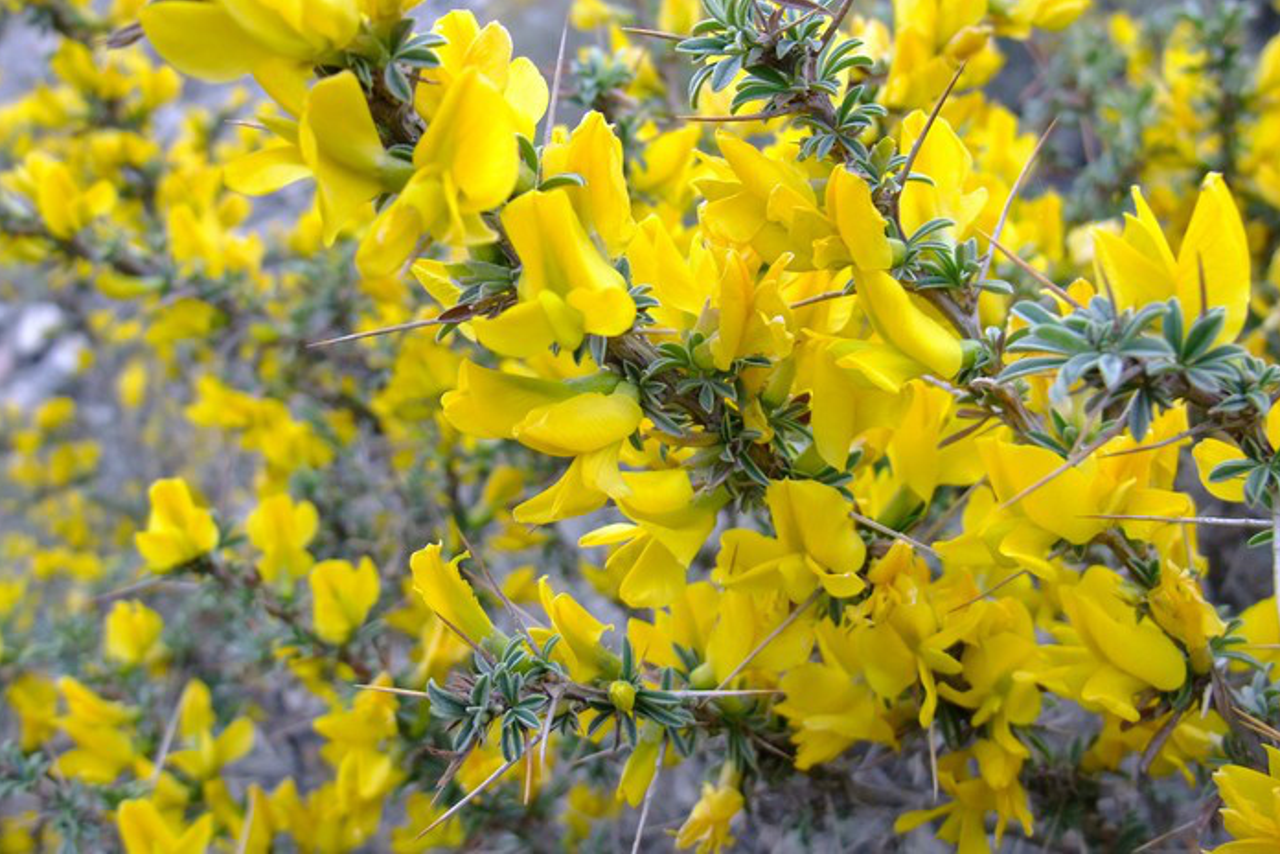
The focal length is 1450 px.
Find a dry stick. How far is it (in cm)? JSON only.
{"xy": [1185, 519], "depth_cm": 17.2}
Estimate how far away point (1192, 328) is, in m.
0.166
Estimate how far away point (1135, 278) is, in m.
0.185
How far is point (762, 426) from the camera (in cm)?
19.2
